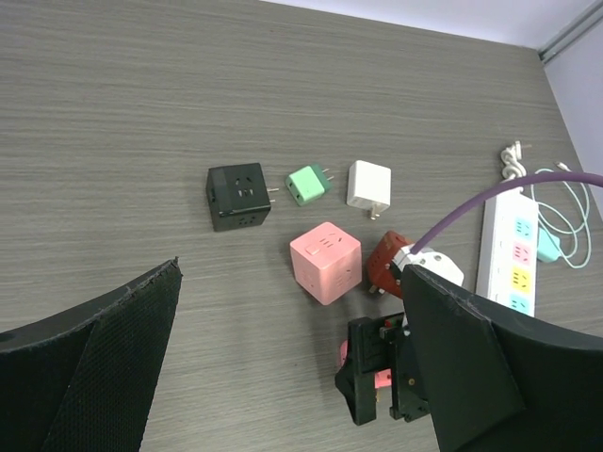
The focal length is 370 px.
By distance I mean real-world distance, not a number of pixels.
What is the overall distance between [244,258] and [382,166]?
0.252 meters

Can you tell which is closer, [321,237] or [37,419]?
[37,419]

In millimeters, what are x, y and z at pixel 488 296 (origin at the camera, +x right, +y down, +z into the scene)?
(253, 93, 499)

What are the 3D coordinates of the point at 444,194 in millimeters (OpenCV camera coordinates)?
(219, -52, 569)

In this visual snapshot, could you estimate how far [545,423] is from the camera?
6.9 centimetres

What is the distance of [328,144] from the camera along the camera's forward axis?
0.533 metres

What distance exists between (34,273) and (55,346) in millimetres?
375

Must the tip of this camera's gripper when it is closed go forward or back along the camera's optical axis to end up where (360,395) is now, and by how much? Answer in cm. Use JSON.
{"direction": "forward", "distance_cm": 19.1}

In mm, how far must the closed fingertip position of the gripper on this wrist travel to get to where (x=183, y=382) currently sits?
296

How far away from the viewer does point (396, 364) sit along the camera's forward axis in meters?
0.328

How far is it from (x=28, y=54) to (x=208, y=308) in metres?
0.378

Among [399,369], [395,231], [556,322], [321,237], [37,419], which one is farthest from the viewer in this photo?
[556,322]

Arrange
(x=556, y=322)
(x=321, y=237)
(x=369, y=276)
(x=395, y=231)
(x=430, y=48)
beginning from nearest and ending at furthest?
(x=321, y=237), (x=369, y=276), (x=395, y=231), (x=556, y=322), (x=430, y=48)

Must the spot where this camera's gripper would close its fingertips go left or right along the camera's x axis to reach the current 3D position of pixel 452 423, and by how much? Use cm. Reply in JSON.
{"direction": "right", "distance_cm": 4.7}

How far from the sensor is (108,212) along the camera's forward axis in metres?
0.413

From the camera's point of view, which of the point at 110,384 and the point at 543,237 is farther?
the point at 543,237

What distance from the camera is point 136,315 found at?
0.108 metres

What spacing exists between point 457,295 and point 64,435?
0.340ft

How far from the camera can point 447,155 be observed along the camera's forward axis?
0.598m

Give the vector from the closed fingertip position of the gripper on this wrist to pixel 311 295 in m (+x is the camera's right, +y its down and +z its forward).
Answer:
(0.014, 0.064, 0.303)

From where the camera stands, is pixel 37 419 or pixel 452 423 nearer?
pixel 37 419

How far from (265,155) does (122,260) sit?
219 millimetres

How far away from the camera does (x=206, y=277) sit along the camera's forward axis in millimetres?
422

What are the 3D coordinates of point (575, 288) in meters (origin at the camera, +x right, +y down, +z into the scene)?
(0.439, 0.098, 0.589)

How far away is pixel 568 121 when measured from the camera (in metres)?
0.776

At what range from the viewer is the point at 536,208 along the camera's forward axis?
57.8cm

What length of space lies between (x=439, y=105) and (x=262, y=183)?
0.387 meters
